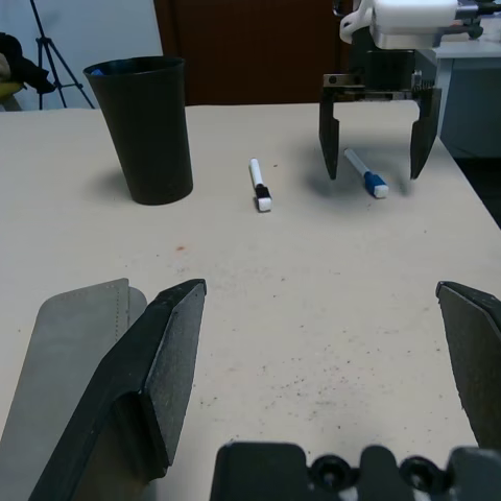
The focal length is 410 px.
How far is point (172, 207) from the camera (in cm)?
36.8
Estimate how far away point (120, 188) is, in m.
0.408
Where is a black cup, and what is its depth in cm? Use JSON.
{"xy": [139, 91], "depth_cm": 30.8}
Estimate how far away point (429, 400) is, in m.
0.191
